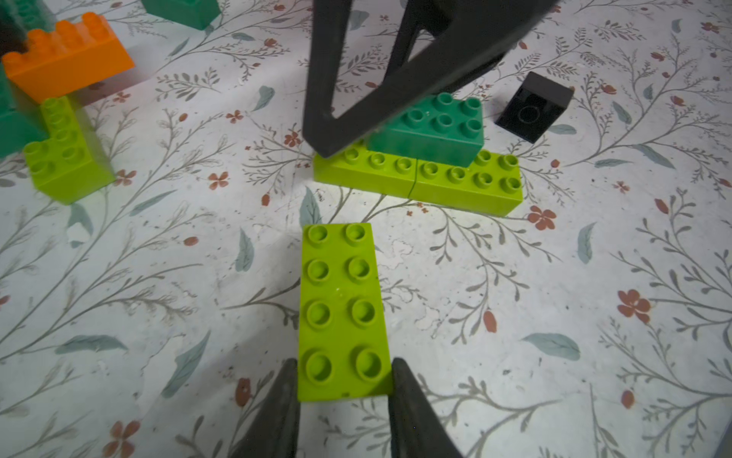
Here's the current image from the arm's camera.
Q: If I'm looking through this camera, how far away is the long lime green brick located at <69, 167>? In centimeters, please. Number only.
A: 14.7
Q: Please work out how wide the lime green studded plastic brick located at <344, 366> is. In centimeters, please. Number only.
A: 3.1
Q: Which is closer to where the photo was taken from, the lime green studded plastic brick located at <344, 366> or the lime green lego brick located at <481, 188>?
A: lime green studded plastic brick
